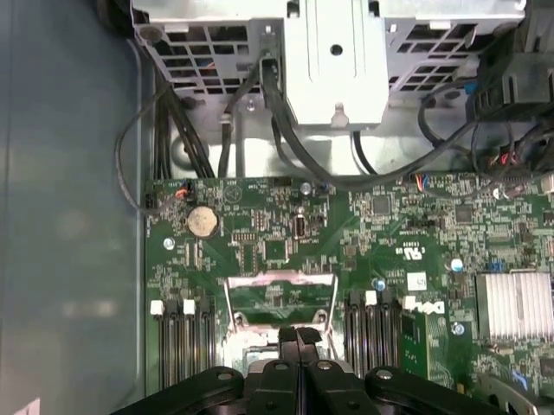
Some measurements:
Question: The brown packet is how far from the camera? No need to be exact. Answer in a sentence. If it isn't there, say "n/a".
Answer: n/a

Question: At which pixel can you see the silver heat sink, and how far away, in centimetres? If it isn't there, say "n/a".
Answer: <515, 303>, 22 centimetres

